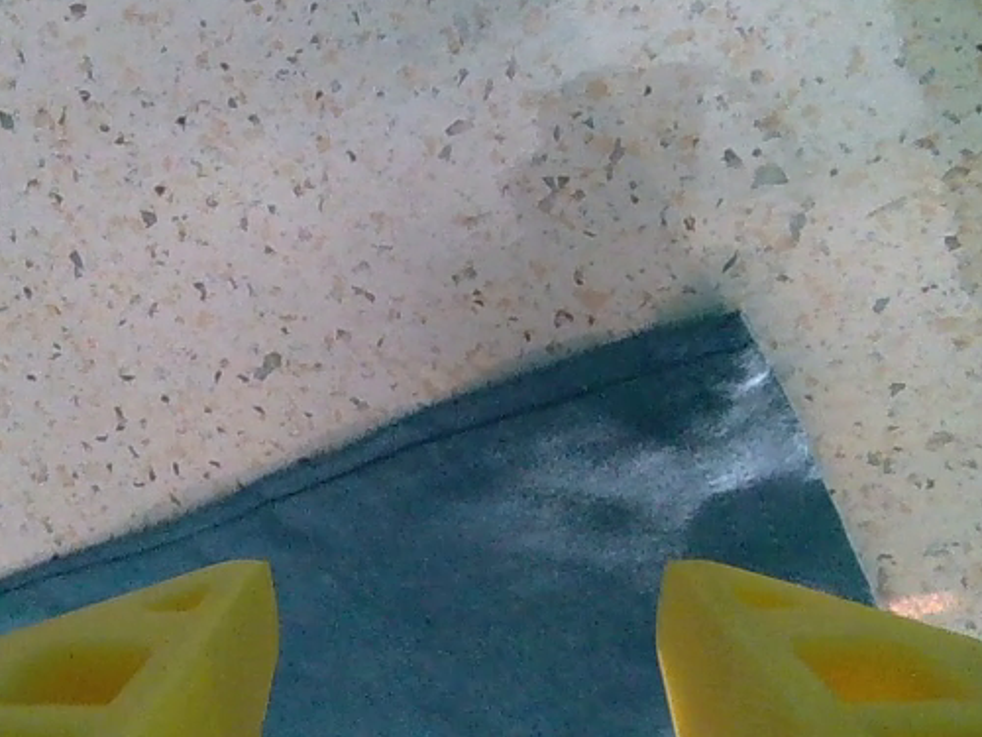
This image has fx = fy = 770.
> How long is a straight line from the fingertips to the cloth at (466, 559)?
0.066 m
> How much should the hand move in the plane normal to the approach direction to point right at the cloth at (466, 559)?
right 0.001 m and down 0.043 m
